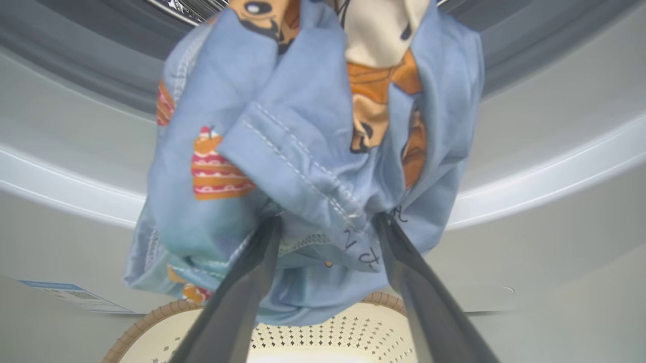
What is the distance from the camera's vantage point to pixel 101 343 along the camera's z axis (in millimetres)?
262

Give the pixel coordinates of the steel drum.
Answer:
[176, 5]

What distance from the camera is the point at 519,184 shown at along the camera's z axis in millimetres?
153

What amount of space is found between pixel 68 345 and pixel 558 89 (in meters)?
0.440

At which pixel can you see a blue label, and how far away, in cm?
[76, 295], 23.0 cm

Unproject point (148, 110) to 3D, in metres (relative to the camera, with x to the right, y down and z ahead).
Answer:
(-0.092, -0.043, 0.130)

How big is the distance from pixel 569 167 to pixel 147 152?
0.250 metres

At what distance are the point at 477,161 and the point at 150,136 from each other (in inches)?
7.42

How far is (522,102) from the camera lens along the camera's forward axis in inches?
4.69

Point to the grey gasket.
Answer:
(100, 50)

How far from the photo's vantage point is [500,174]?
0.486 ft

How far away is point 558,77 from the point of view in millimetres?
110

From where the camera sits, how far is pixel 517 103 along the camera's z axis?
0.120 meters

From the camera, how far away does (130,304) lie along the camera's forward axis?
27.1 cm

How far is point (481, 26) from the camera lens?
0.100 meters

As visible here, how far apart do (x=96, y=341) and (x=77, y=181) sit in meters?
0.223

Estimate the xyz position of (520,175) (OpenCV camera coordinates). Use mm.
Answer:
(122, -10, 149)

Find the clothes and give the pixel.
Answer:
(312, 152)
